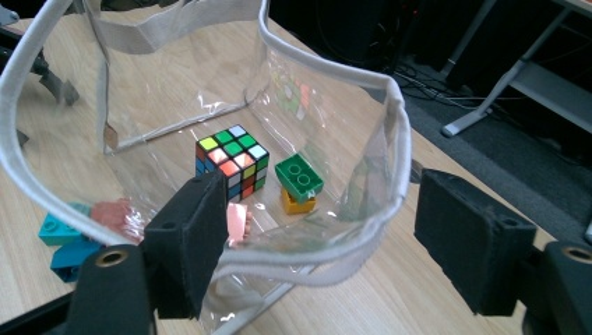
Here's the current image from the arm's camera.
- Wider than 9 cm? I mean the green building brick at (299, 173). (Y/N)
- N
- What's the as-the-crow-flies distance from the yellow brick at (296, 204) to the pink brick at (239, 224) (centimetres)?
- Around 6.7 cm
